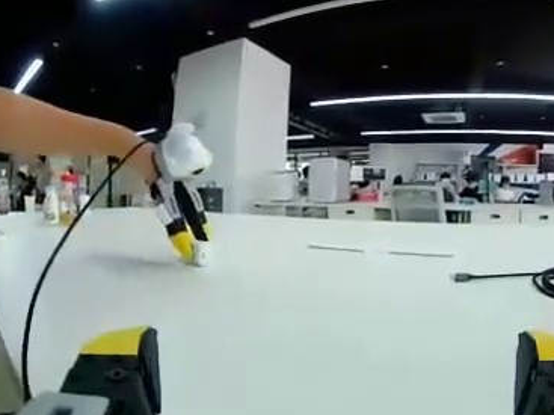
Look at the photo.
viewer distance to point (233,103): 327cm
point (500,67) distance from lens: 318cm
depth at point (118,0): 245cm
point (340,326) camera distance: 26cm
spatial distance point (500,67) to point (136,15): 455cm
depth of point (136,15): 275cm
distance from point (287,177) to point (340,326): 289cm
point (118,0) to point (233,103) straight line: 175cm
